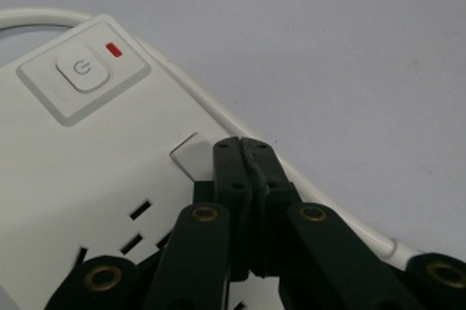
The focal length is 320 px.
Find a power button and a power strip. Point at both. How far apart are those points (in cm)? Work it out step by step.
Power button: at (80, 65), depth ≈ 11.4 cm
Power strip: at (58, 155), depth ≈ 10.5 cm
Difference across the image ≈ 3.3 cm
Depth difference = 11.4 − 10.5 = 0.9 cm
Distance = √(difference across the image² + depth difference²) = √(3.3² + 0.9²) = 3.4 cm
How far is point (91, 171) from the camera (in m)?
0.105
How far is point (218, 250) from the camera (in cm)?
6.3
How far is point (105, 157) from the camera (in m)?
0.108
